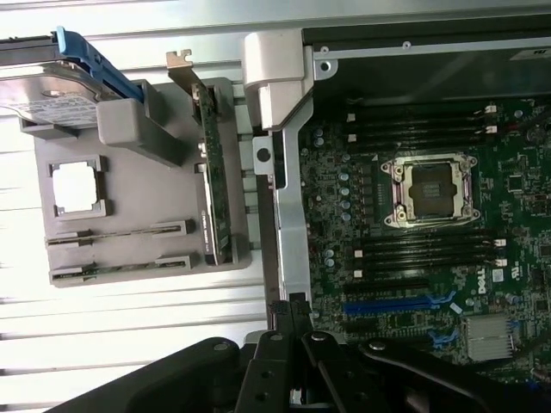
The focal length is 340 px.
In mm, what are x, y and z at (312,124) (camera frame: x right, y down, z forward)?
(39, -90, 352)

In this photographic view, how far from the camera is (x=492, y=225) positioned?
1.174 feet

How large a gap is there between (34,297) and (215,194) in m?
0.253

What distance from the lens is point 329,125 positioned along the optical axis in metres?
0.352

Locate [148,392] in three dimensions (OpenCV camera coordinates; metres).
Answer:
(-0.030, 0.043, 0.079)

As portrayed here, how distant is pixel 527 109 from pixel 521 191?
3.45 inches

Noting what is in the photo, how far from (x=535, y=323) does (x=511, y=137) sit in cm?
20.2

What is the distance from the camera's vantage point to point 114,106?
22.4 centimetres

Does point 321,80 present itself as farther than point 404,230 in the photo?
No

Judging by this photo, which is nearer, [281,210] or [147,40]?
[281,210]

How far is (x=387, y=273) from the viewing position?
357 millimetres

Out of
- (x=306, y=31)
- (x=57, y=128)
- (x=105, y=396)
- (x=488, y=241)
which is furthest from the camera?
(x=488, y=241)

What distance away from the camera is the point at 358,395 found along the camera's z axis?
77 mm

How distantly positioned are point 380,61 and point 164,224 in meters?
0.247

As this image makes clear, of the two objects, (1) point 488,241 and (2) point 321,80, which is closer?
(2) point 321,80

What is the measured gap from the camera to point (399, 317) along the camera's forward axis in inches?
14.13

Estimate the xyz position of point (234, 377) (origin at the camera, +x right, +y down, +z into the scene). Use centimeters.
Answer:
(-1.2, 4.9, 9.8)

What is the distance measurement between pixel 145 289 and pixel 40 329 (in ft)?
0.419

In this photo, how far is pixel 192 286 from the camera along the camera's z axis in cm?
37.1

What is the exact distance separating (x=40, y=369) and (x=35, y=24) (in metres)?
0.383

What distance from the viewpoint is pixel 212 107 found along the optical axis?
0.319 meters

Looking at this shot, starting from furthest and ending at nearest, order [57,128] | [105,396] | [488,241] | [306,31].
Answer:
[488,241] → [57,128] → [306,31] → [105,396]

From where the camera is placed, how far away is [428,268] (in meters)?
0.356
